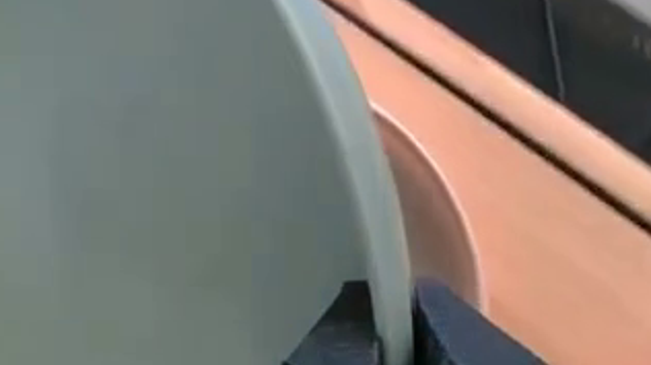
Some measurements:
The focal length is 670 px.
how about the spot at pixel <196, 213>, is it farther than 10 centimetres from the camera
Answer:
Yes
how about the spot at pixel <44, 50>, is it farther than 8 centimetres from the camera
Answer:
Yes
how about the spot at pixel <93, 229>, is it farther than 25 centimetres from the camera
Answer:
No
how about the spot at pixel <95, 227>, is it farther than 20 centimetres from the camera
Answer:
No
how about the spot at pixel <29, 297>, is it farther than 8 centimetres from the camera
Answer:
Yes
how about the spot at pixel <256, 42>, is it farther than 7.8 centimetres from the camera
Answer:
Yes
